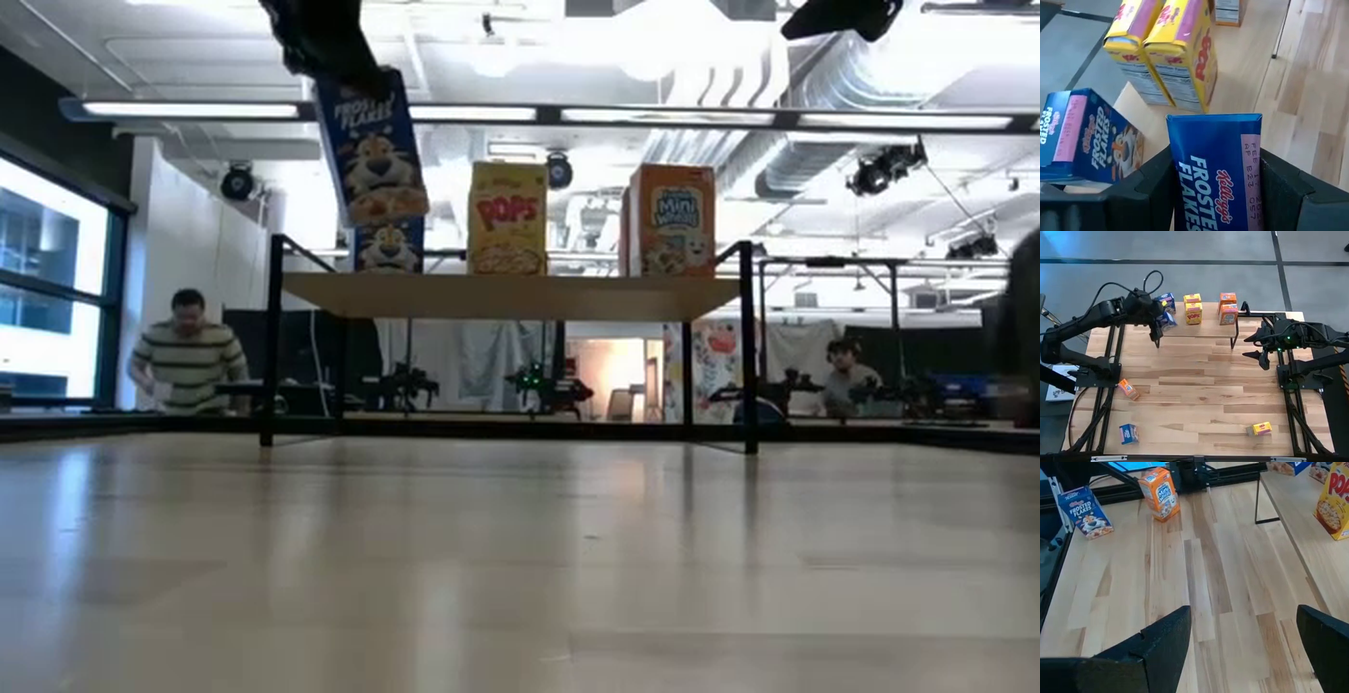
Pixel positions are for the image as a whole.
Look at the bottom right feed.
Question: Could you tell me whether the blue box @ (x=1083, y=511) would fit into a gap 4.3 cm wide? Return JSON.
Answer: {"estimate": false}

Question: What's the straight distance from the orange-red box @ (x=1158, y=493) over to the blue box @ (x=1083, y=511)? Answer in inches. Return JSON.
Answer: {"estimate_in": 7.5}

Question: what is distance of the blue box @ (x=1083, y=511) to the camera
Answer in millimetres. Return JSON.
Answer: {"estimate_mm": 522}

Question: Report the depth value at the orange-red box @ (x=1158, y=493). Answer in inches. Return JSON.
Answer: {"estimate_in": 21.3}

